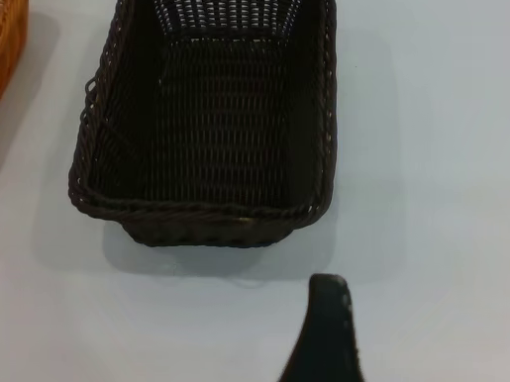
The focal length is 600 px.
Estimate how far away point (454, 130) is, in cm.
58.2
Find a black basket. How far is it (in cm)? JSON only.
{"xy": [210, 98], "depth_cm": 60.7}
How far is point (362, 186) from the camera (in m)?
0.549
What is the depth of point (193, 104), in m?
0.602
